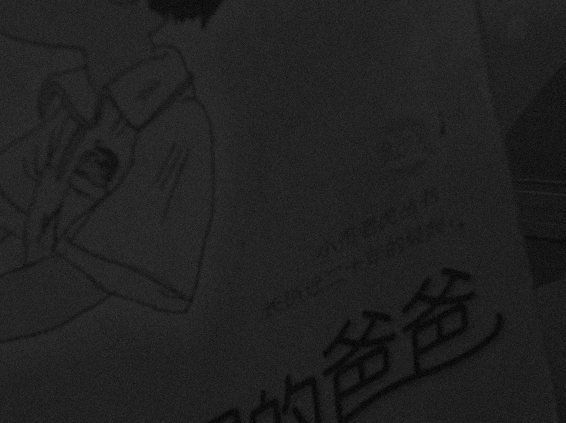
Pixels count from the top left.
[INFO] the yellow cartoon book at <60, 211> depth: 92 mm
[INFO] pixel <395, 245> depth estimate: 98 mm
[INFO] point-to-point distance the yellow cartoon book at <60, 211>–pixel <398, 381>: 61 mm
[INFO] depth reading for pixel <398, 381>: 99 mm
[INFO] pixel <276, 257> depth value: 96 mm
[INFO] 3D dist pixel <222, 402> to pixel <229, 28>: 57 mm
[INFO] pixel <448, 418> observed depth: 101 mm
